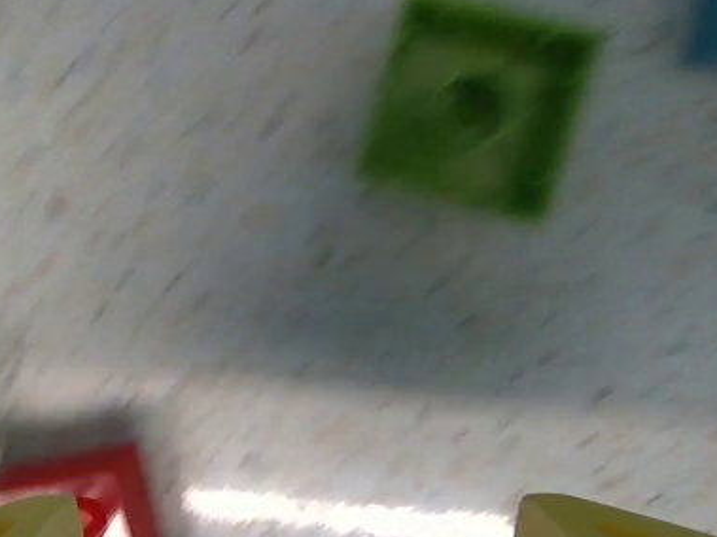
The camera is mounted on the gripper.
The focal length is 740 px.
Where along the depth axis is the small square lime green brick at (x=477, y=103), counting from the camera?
5 inches
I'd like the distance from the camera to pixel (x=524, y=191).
5 inches
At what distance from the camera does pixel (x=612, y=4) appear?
5 inches
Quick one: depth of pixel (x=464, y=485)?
6 inches
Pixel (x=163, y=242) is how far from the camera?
6 inches
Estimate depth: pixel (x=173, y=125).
6 inches
